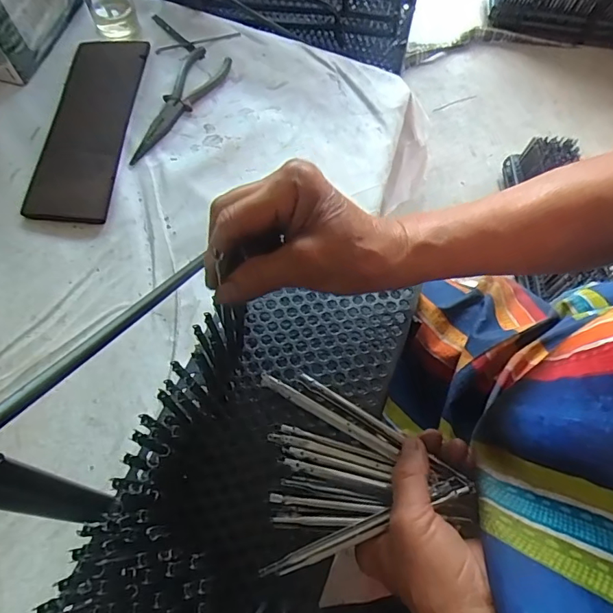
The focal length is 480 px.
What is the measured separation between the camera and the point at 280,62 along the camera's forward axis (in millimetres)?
612

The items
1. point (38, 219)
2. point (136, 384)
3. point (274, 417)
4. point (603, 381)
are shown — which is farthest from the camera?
point (38, 219)

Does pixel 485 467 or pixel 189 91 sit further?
pixel 189 91

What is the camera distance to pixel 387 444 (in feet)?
1.049

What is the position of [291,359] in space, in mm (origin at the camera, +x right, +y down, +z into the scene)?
(-11, 39, 353)

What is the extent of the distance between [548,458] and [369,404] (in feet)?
0.420

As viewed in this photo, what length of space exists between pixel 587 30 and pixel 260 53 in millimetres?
1401

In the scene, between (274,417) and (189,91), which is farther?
(189,91)

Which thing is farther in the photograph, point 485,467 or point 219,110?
point 219,110

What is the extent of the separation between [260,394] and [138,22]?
547mm

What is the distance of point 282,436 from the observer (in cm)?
32.0

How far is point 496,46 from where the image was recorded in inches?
59.12

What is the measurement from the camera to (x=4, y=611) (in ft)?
1.120

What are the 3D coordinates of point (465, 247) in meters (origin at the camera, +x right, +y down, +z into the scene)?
(0.094, -0.035, 0.283)

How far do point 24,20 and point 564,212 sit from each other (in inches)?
24.27

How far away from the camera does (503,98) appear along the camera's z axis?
1.414m

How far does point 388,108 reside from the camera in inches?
23.13

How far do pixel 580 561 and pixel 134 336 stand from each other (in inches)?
14.68

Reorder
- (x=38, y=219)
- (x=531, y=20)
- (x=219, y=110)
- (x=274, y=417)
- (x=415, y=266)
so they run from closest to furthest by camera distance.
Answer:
(x=415, y=266) < (x=274, y=417) < (x=38, y=219) < (x=219, y=110) < (x=531, y=20)

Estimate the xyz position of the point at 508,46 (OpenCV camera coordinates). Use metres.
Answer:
(0.641, -0.823, 1.510)

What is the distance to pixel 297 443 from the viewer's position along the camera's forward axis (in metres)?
0.314

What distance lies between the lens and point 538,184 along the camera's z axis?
1.023 feet

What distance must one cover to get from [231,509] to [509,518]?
16.8 cm
